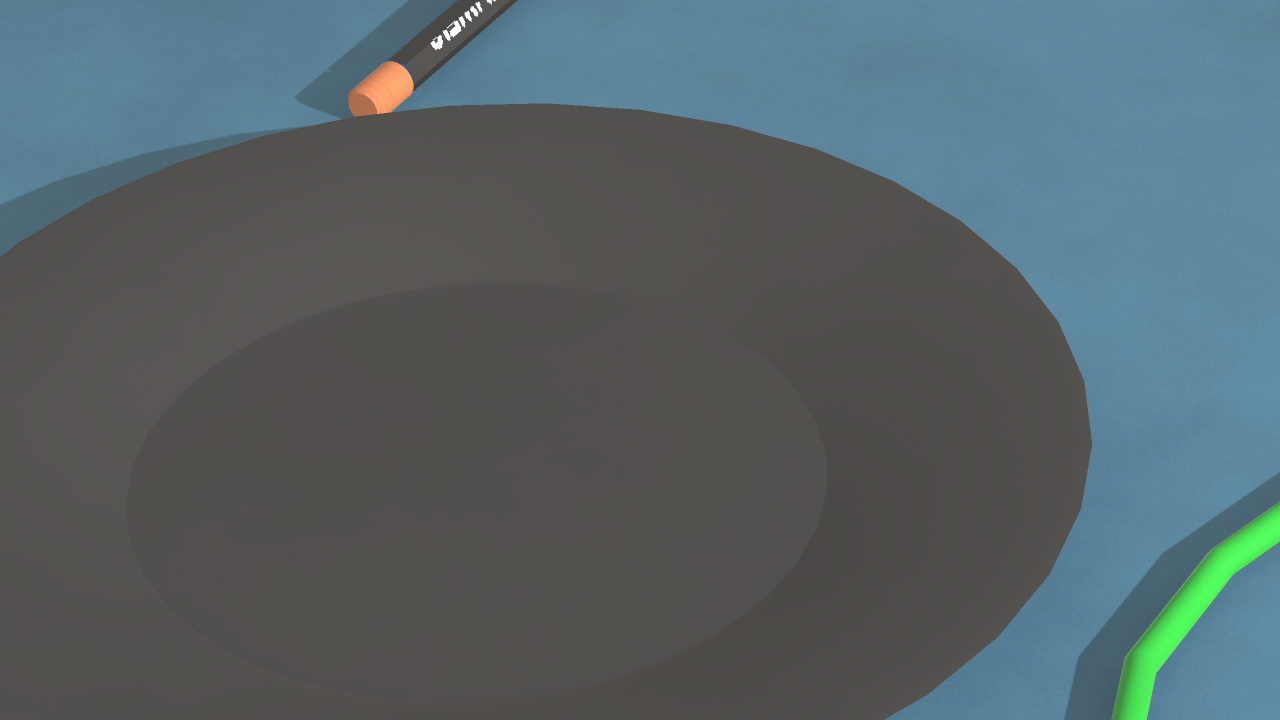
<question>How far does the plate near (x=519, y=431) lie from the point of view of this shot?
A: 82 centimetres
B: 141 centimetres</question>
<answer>A</answer>
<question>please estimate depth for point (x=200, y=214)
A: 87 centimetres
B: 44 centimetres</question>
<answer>A</answer>
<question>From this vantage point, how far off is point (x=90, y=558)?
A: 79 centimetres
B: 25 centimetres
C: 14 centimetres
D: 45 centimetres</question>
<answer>A</answer>
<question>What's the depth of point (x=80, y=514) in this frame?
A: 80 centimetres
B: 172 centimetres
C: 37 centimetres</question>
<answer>A</answer>
